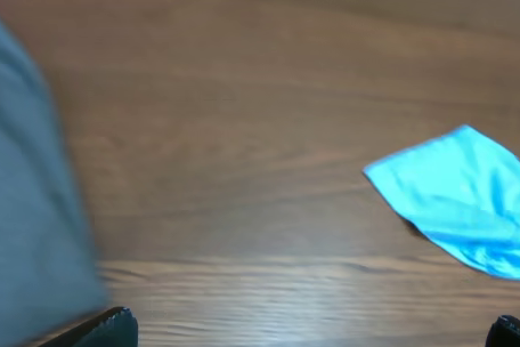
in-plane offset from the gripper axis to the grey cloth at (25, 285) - 18 cm to the left, 8 cm down.
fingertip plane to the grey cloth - 11 cm.
